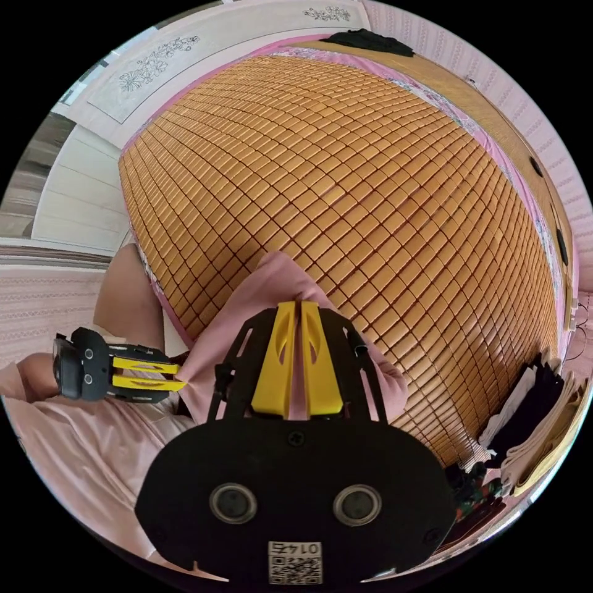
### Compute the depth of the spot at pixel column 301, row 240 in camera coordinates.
259 mm

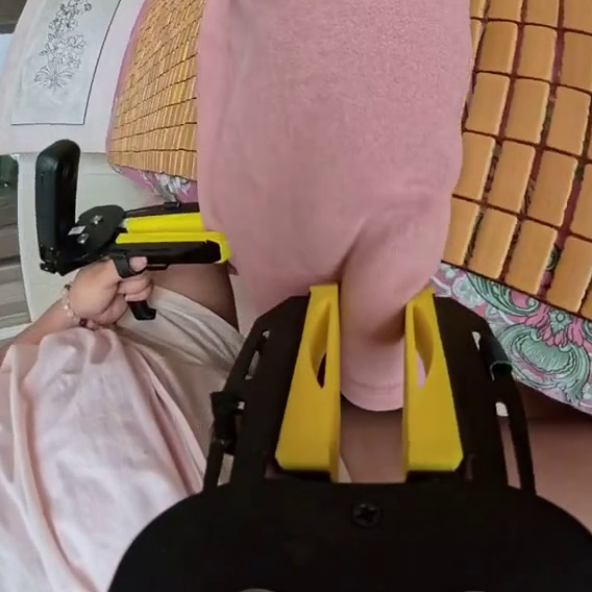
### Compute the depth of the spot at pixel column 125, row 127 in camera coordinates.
771 mm

